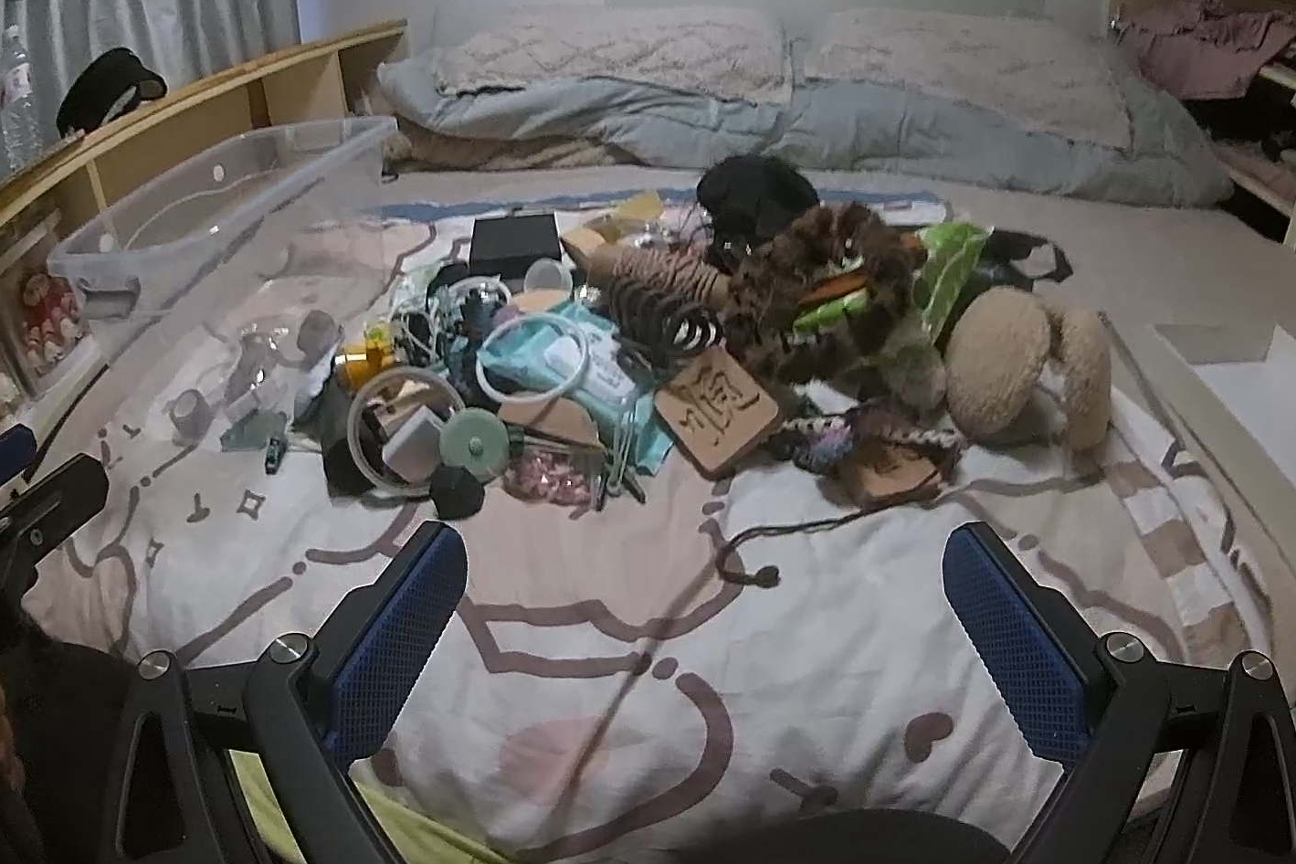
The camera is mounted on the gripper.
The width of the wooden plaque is 67mm.
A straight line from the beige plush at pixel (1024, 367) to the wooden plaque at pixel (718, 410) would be 204mm long.
